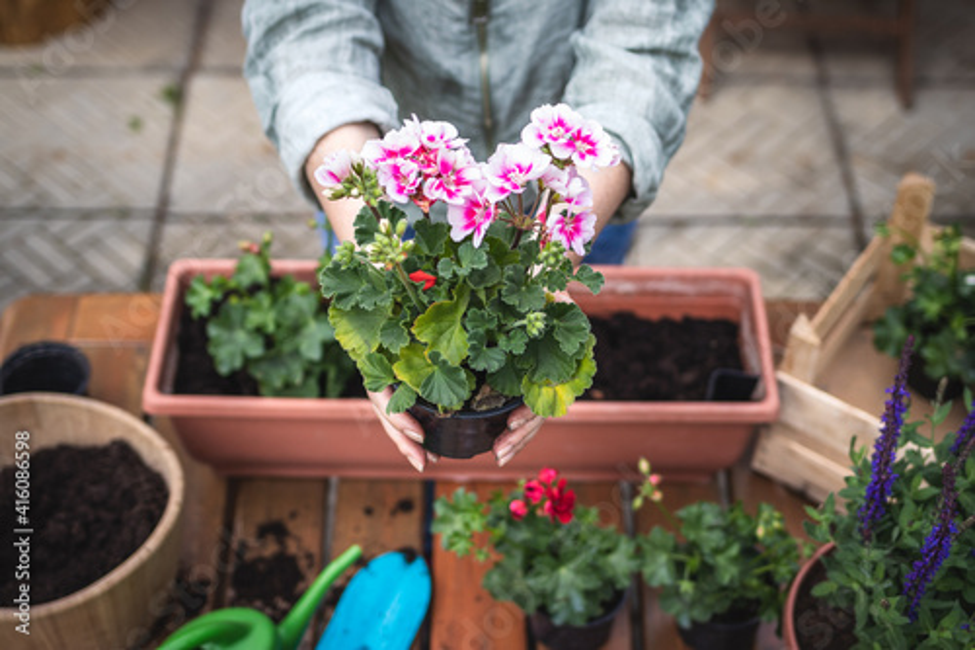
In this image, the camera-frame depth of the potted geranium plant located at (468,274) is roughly 1.116 m.
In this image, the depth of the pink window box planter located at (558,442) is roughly 1.463 m.
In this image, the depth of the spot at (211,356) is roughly 1.554 m.
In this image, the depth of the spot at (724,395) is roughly 1.475 m.
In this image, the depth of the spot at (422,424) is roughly 1.217 m.
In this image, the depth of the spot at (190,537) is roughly 1.444 m.
